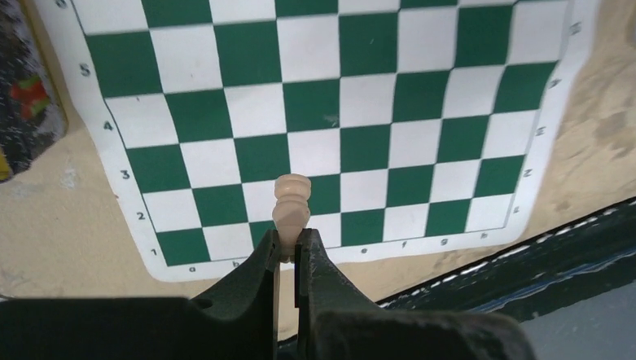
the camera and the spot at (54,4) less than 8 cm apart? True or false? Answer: False.
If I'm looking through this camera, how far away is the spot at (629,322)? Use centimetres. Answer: Somewhere near 40.3 cm.
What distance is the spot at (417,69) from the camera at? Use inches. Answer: 9.0 in or so.
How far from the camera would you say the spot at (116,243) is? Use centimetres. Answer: Close to 27.6 cm.
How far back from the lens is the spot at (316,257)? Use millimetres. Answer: About 107 mm.
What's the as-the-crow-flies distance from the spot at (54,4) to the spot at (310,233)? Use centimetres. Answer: Looks like 19.0 cm.
